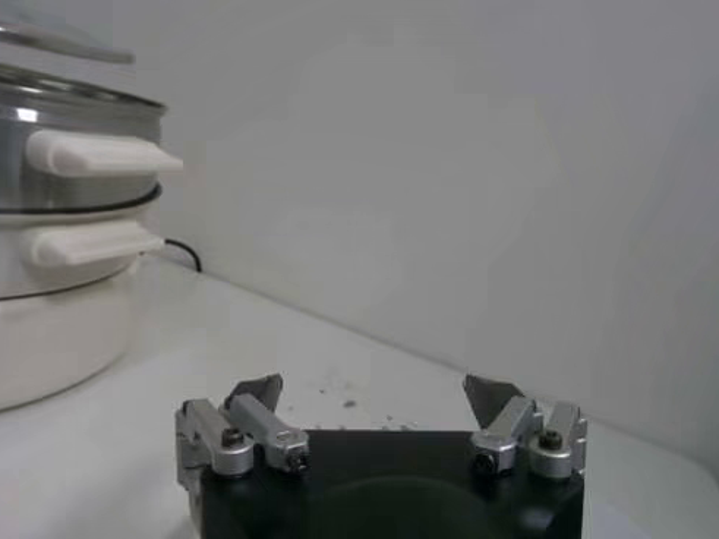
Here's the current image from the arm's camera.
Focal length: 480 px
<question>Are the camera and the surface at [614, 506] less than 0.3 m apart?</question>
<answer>no</answer>
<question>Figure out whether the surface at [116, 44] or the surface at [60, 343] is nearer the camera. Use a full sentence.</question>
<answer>From the camera's viewpoint, the closer of the surface at [60, 343] and the surface at [116, 44] is the surface at [60, 343].</answer>
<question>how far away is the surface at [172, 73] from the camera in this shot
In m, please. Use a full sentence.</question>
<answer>From the lens, the surface at [172, 73] is about 0.634 m away.</answer>
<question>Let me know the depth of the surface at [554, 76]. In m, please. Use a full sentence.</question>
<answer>As far as I can tell, the surface at [554, 76] is 0.473 m from the camera.</answer>
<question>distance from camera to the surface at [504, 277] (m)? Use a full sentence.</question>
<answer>The depth of the surface at [504, 277] is 0.529 m.</answer>
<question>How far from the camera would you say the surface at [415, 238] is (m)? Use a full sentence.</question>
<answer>Along the camera's viewing axis, the surface at [415, 238] is 0.556 m out.</answer>
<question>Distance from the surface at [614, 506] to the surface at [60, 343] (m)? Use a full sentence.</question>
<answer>Taking depth into account, the surface at [60, 343] and the surface at [614, 506] are 0.453 m apart.</answer>
